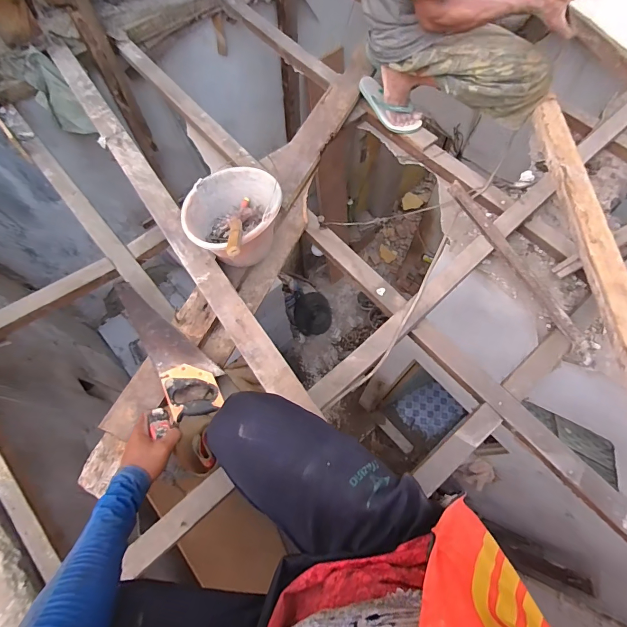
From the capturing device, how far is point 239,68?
1.89m

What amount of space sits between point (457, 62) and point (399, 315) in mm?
730

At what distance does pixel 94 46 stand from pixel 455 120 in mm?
2046

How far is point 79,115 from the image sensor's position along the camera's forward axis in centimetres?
145.6

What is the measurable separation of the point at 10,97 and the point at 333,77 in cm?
116.8

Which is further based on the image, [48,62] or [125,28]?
[125,28]

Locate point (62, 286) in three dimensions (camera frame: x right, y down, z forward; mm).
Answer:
(-689, -74, 1015)

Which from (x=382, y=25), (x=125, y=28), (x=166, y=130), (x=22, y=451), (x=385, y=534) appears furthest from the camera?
(x=166, y=130)

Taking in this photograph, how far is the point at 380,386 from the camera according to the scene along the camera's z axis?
2705 millimetres

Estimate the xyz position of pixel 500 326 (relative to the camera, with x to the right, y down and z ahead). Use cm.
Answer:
(63.4, 4.3, 125.3)

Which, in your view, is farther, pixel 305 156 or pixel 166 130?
pixel 166 130

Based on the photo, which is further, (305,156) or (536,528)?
(536,528)

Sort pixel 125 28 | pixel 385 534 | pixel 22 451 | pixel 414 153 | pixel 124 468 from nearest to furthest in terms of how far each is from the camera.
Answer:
pixel 385 534 < pixel 124 468 < pixel 22 451 < pixel 414 153 < pixel 125 28

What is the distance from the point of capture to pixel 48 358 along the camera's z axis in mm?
1508

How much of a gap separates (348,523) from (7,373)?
1.22 metres

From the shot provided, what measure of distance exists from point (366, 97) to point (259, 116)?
1.10 meters

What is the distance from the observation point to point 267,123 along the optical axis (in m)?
2.23

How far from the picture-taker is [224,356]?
3.036 feet

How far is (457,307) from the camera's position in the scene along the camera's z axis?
52.91 inches

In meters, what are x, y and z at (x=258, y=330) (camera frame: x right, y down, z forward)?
(-0.121, 0.037, 0.818)

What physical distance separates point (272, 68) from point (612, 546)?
2.79 meters

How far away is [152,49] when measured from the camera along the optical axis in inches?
61.58

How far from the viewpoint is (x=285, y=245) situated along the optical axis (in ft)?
3.50
